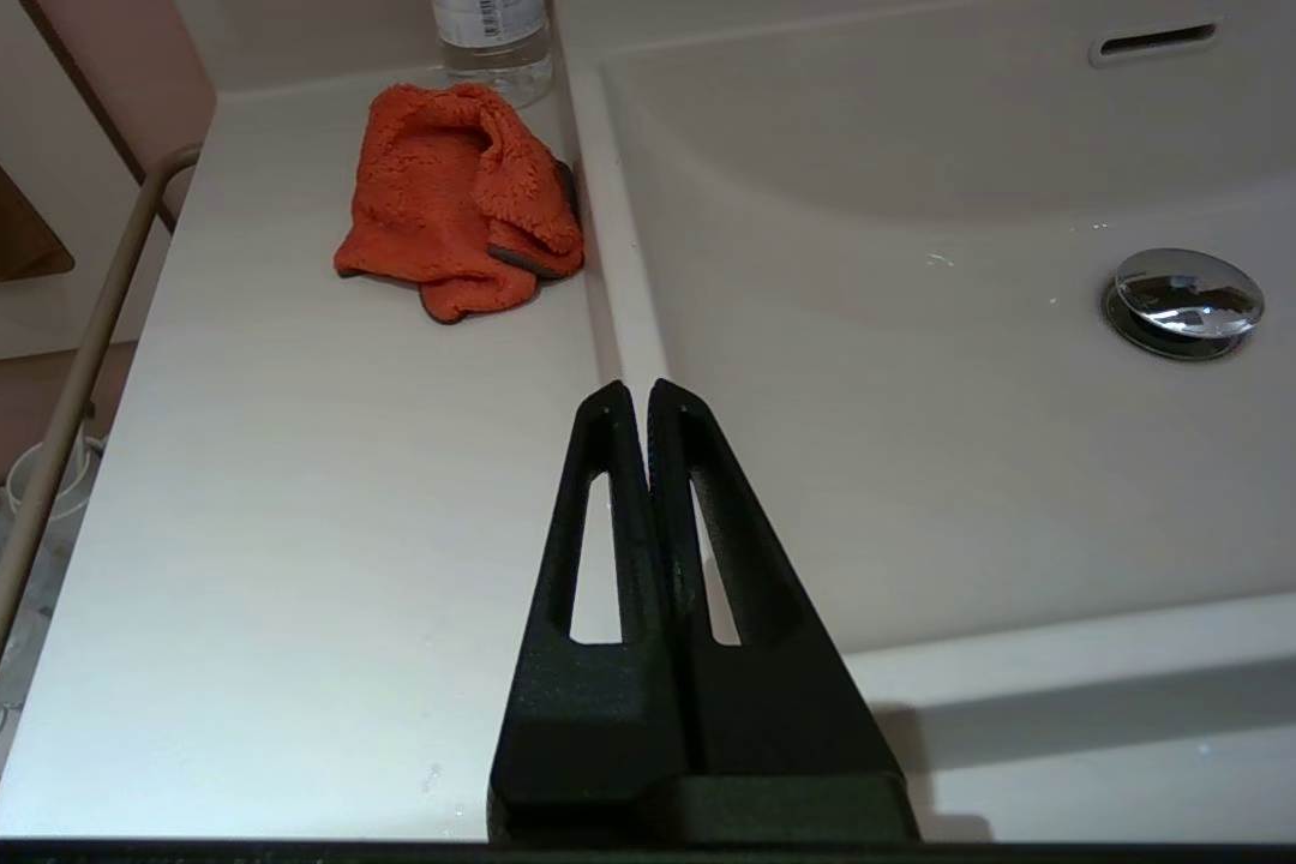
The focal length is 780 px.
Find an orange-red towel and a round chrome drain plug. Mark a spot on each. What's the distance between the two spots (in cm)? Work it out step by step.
Orange-red towel: pixel (466, 229), depth ≈ 35.8 cm
Round chrome drain plug: pixel (1180, 298), depth ≈ 38.4 cm
Offset across the image ≈ 35.5 cm
Depth offset = 38.4 − 35.8 = 2.6 cm
Straight-line distance = √(offset across the image² + depth offset²) = √(35.5² + 2.6²) = 35.6 cm
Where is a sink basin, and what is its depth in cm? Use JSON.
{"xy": [887, 187], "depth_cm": 42.9}
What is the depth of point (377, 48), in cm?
49.8
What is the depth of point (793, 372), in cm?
37.0
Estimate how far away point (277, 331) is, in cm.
37.0
